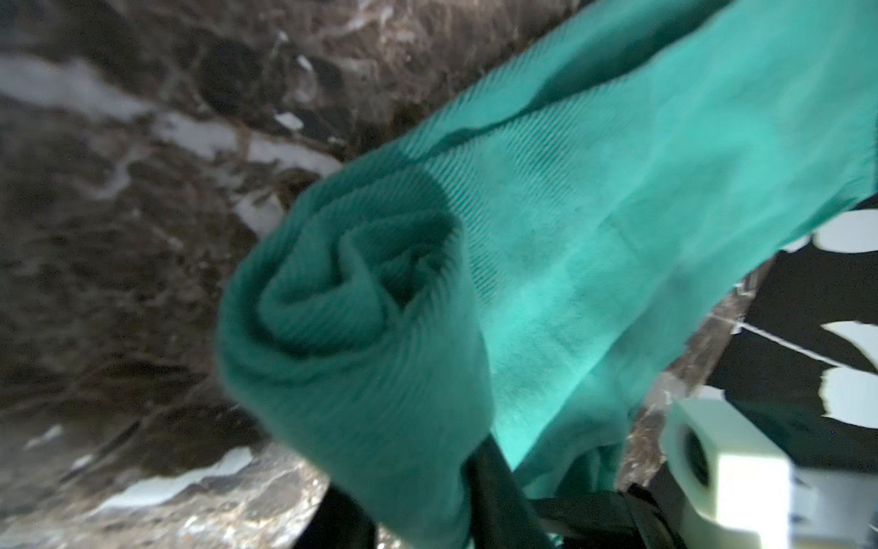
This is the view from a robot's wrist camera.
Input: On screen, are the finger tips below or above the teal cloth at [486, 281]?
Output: below
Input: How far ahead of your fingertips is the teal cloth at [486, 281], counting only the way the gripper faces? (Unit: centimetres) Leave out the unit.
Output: 2
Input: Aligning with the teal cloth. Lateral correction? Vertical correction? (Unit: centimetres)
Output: 2 to the right, 4 up
